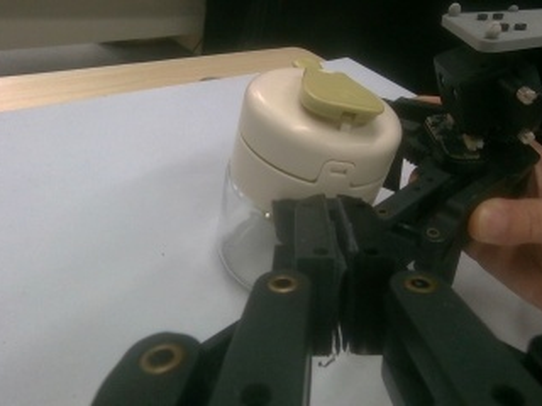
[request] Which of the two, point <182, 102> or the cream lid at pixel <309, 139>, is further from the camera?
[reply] point <182, 102>
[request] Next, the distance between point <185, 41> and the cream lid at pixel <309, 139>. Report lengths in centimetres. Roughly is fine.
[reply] 224 cm or so.
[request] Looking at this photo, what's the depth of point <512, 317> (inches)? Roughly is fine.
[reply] I'd estimate 10 in.
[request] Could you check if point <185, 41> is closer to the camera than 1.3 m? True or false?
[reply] False.
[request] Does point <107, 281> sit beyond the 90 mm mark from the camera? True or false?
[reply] True.
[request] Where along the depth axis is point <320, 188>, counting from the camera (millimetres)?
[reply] 159 mm or so.
